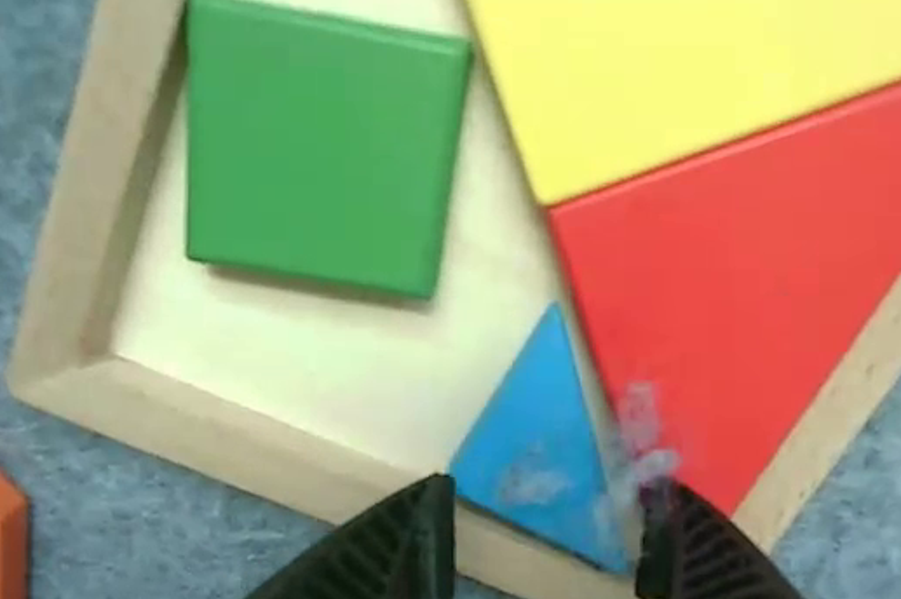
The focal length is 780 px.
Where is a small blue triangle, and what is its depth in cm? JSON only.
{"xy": [530, 448], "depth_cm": 12.4}
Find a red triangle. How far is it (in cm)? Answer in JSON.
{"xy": [764, 282], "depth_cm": 11.1}
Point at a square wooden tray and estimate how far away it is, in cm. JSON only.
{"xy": [94, 211], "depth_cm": 10.9}
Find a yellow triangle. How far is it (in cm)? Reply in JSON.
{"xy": [711, 39], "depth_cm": 9.9}
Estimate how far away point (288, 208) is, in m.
0.107
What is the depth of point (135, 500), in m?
0.136
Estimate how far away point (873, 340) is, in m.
0.114
